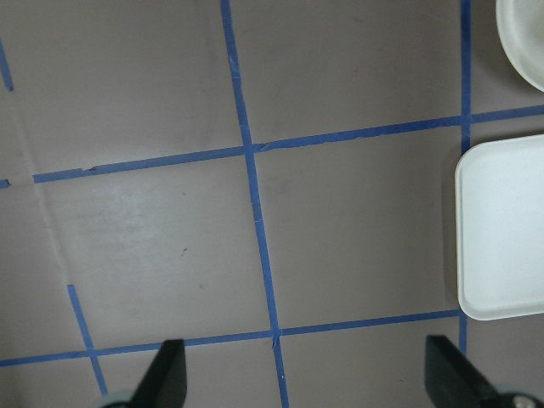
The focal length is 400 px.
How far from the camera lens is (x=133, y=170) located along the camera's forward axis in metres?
0.448

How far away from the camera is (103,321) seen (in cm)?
50.9

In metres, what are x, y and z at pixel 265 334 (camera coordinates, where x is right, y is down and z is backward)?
(-0.011, 0.168, -0.510)

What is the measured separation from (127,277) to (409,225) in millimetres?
346

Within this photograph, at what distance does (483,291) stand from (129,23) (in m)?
0.504

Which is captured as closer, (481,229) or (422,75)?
(422,75)

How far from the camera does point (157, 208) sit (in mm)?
461

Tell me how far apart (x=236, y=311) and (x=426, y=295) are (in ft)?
0.778

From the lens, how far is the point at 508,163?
0.436 metres

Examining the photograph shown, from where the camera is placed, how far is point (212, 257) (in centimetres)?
47.9

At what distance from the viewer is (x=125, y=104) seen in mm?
426

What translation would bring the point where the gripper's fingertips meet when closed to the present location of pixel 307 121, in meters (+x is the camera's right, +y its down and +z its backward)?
(0.024, -0.147, -0.268)

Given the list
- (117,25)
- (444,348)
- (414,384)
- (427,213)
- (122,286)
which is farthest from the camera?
(414,384)

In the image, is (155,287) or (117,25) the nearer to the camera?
(117,25)

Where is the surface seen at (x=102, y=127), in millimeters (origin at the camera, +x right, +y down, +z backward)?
(-188, -85, -434)

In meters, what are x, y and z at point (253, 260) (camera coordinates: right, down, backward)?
(-0.024, 0.068, -0.479)

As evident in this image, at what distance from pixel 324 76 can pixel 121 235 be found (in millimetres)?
297

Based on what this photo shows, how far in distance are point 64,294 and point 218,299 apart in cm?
19.6

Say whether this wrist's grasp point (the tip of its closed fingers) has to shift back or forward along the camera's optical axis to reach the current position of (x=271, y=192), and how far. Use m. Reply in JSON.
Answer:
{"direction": "forward", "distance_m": 0.293}

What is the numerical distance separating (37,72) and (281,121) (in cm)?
26.4

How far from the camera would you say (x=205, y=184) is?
0.451 meters

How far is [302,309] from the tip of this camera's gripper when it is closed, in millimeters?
347

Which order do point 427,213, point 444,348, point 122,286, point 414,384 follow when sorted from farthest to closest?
point 414,384
point 122,286
point 427,213
point 444,348

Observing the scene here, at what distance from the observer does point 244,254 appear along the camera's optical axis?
477 mm

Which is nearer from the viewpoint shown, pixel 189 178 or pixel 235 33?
pixel 235 33

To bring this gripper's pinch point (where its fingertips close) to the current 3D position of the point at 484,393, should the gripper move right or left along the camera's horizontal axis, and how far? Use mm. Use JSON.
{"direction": "right", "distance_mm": 47}

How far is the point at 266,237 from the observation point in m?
0.470
